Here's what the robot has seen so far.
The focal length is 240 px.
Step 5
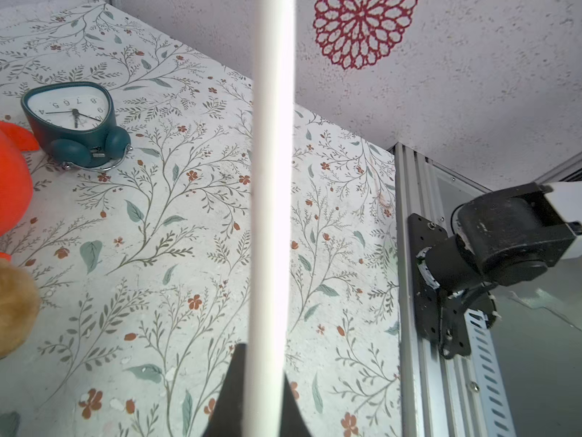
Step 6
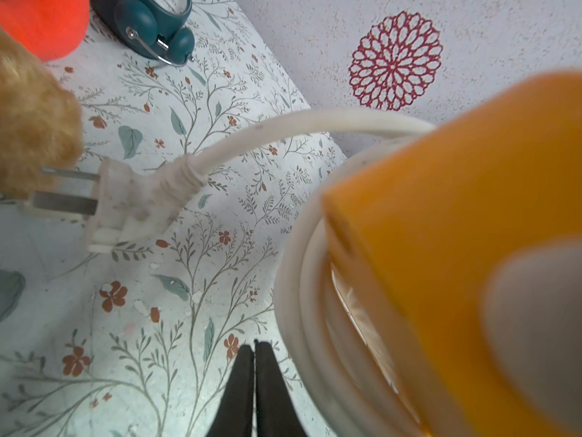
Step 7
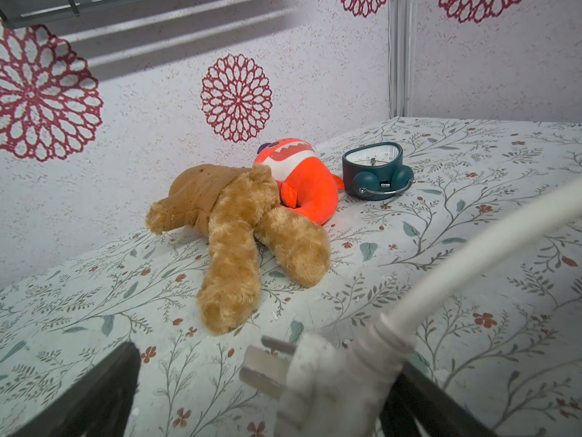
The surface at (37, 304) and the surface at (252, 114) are 50.9 centimetres apart.
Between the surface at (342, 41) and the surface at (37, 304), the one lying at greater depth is the surface at (342, 41).
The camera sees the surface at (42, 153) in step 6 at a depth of 10.7 centimetres.
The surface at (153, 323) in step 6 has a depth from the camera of 15.2 centimetres.
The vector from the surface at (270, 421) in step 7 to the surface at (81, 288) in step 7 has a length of 35.7 centimetres.
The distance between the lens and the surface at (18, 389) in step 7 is 21.9 centimetres.
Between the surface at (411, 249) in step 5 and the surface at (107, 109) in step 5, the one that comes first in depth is the surface at (107, 109) in step 5.
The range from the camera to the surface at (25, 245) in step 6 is 11.7 centimetres.
